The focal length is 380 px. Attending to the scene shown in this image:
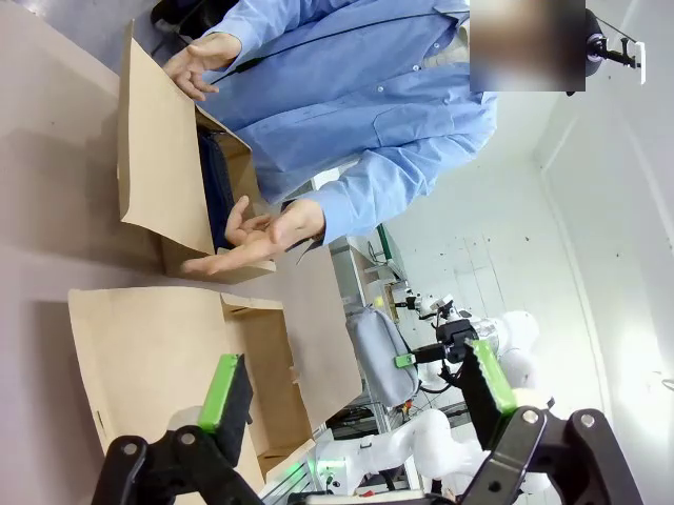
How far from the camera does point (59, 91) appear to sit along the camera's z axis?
1.129 feet

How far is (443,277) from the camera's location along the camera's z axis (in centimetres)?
357.6

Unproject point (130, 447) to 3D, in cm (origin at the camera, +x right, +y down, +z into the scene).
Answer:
(-5.5, 5.1, 8.3)

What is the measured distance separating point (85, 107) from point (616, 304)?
337.8 centimetres

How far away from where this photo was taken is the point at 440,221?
368.7cm

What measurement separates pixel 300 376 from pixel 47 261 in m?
0.592

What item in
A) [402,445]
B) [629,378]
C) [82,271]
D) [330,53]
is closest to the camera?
[82,271]

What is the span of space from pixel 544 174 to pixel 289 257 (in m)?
3.434

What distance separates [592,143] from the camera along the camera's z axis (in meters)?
2.351

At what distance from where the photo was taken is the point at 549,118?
294.5 cm

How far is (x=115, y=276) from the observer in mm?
391

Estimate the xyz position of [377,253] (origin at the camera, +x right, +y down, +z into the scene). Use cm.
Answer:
(29.3, -3.6, 273.8)

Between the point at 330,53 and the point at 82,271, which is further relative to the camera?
the point at 330,53

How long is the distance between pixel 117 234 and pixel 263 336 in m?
0.301

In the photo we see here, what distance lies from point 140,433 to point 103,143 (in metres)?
0.357

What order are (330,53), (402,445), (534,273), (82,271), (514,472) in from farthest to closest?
(534,273), (402,445), (330,53), (82,271), (514,472)

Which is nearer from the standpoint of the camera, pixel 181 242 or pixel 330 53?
pixel 181 242

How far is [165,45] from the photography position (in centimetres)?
180.2

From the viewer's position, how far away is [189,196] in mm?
431

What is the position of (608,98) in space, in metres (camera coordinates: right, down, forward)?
(1.819, -1.072, 1.939)

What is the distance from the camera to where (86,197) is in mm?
371

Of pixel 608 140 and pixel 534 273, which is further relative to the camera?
pixel 534 273

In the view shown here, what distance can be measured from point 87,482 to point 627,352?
3372mm
